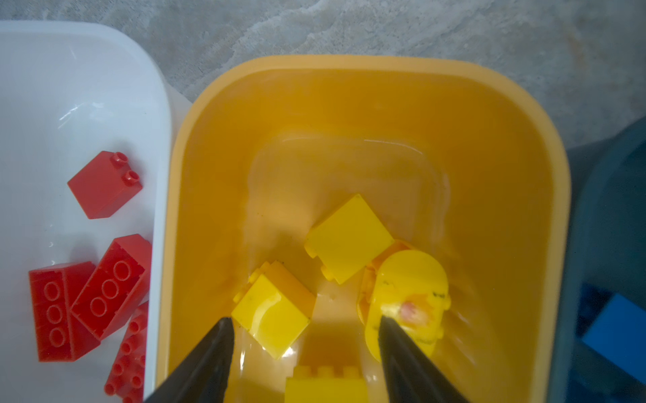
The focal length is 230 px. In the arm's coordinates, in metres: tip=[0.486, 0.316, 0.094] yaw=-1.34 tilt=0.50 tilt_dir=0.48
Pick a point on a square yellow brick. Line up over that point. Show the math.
Square yellow brick: at (273, 314)
Going straight down, the gripper lands at: (317, 278)
Offset right in the picture ≈ -0.023 m
Offset up in the picture ≈ -0.011 m
Picture right, in the arm's axes = (cos(yaw), sin(yaw)) = (cos(-1.34), sin(-1.34)) = (0.229, -0.973)
Picture up, in the arm's axes = (-sin(yaw), cos(yaw)) = (0.973, 0.229)
Move = offset right × picture right + offset up × picture up = -0.023 × (0.229, -0.973) + (-0.011) × (0.973, 0.229) = (-0.016, 0.020) m
New position = tip + move = (0.486, 0.316) + (-0.016, 0.020) = (0.470, 0.336) m
Distance to move = √((-0.016)² + 0.020²) = 0.026 m
Lined up before moving (within 0.02 m)? 0.026 ≥ 0.02, so no
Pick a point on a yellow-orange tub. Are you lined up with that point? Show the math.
Yellow-orange tub: at (545, 209)
Going straight down, the gripper lands at: (317, 278)
Offset right in the picture ≈ 0.094 m
Offset up in the picture ≈ 0.047 m
Picture right, in the arm's axes = (cos(yaw), sin(yaw)) = (cos(-1.34), sin(-1.34)) = (0.229, -0.973)
Picture up, in the arm's axes = (-sin(yaw), cos(yaw)) = (0.973, 0.229)
Move = offset right × picture right + offset up × picture up = 0.094 × (0.229, -0.973) + 0.047 × (0.973, 0.229) = (0.067, -0.081) m
New position = tip + move = (0.486, 0.316) + (0.067, -0.081) = (0.553, 0.235) m
Distance to move = √(0.067² + (-0.081)²) = 0.105 m
Lined up (within 0.02 m)? 0.105 ≥ 0.02, so no
